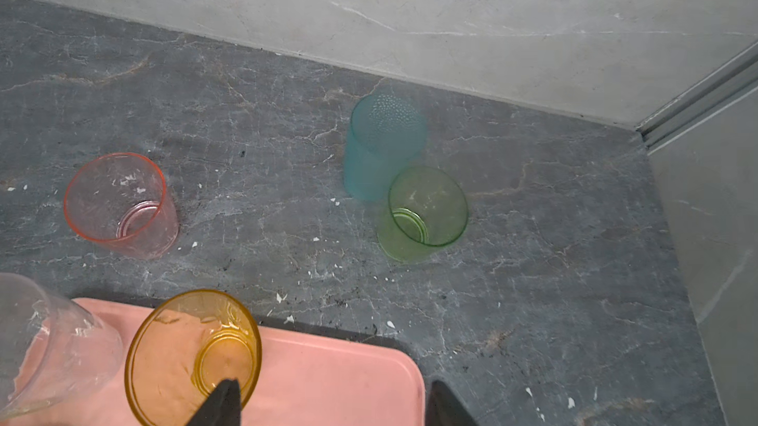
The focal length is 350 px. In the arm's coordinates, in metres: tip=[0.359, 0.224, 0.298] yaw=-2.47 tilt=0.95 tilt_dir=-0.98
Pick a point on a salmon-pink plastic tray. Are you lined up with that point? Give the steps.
Salmon-pink plastic tray: pixel (332, 417)
Where the gripper would land, going straight down: (295, 390)
Gap right in the image ≈ 0.037 m
Gap up in the image ≈ -0.022 m
Image right, in the arm's axes = (cos(yaw), sin(yaw)) = (cos(-2.47), sin(-2.47)) = (-0.783, -0.622)
Image up, in the arm's axes = (-sin(yaw), cos(yaw)) = (0.622, -0.783)
Move = gap right · image right + gap up · image up = 0.037 · (-0.783, -0.622) + (-0.022) · (0.622, -0.783) = (-0.043, -0.006) m
Goal = tip + move = (0.359, 0.224) + (-0.043, -0.006) = (0.316, 0.218) m
Distance to move = √((-0.043)² + (-0.006)²) = 0.043 m
Lined up (within 0.02 m)? 0.043 ≥ 0.02, so no
